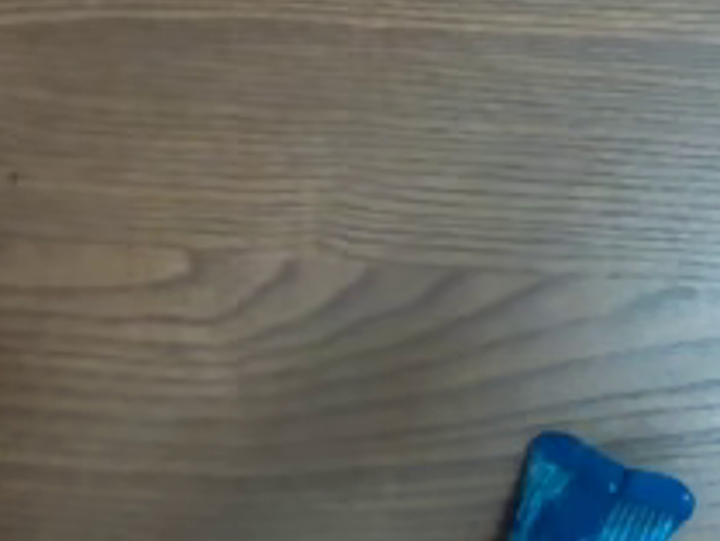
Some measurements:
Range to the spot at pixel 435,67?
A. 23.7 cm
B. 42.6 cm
B

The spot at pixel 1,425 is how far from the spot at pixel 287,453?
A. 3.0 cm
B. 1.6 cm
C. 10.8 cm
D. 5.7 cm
C

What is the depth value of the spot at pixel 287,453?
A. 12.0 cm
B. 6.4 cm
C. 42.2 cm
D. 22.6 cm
C

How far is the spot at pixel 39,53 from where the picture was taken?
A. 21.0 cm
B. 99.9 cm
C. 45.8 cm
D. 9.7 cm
C

